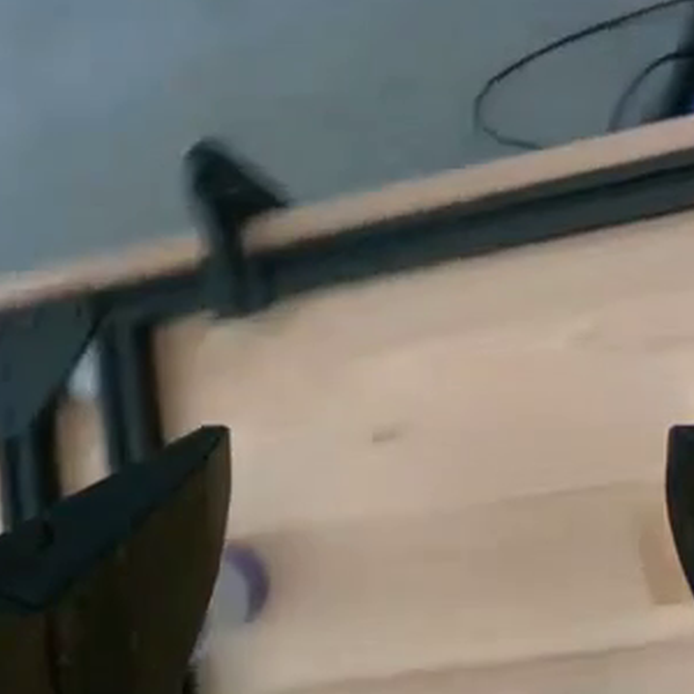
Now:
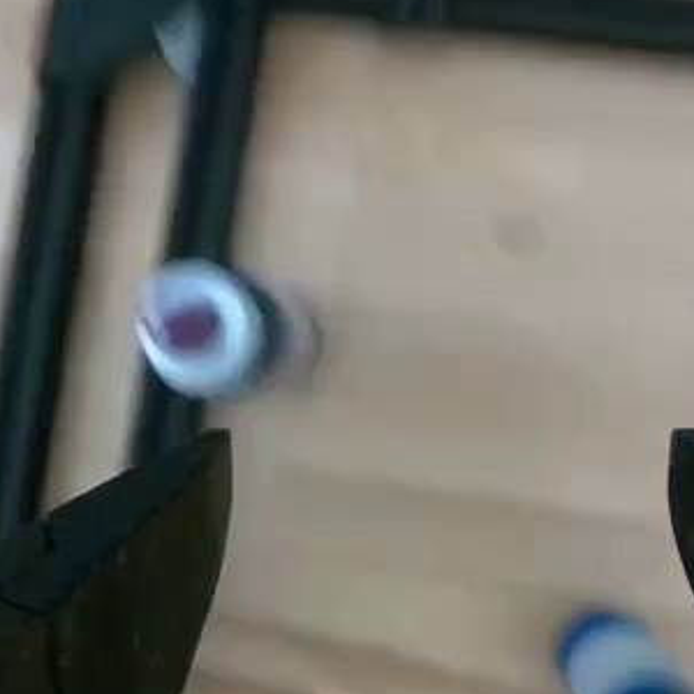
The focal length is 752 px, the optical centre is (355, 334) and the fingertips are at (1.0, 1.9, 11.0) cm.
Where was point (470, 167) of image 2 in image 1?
[336, 396]
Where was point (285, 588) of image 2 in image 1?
out of view
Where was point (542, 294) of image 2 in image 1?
[428, 477]
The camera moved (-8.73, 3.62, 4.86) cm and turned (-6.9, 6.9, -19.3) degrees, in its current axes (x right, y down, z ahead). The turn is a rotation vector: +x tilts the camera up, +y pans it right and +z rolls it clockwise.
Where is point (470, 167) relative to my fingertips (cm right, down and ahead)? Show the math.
Same point in image 1: (336, 396)
Lens distortion: small
Without the rotation = (336, 396) rotated by (6.9, -6.9, 19.3) degrees = (242, 282)
Parallax in x = 242 - 470 = -228 px
Pixels from centre = 242 - 355 = -113 px
Depth = (focal length · move right - pixels from centre · move ahead) / parallax = (752 · (-8.73) - (-113) · 4.86) / (-228) = (-6564.96 - (-549.18)) / (-228) = -6015.78 / (-228) = 26.4 cm
Right of the camera = (x - centre x) · depth / focal length = (470 - 355) · 26.4 / 752 = 4.0 cm
Down from the camera = (y - centre y) · depth / focal length = (167 - 334) · 26.4 / 752 = -5.9 cm
From the fingertips = (right, down, depth) - fingertips = (4.0, -5.9, 26.4) - (1.0, 1.9, 11.0) = (3.0, -7.8, 15.4) cm
Between the fingers? no
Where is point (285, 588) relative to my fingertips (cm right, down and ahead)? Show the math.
Same point in image 1: out of view, so can't triangulate
Depth by eye ≈ 26.1 cm
Right of the camera = (x - centre x) · depth / focal length = (285 - 355) · 26.1 / 752 = -2.4 cm
Down from the camera = (y - centre y) · depth / focal length = (588 - 334) · 26.1 / 752 = 8.8 cm
From the fingertips = (right, down, depth) - fingertips = (-2.4, 8.8, 26.1) - (1.0, 1.9, 11.0) = (-3.4, 6.9, 15.1) cm
Between the fingers? no
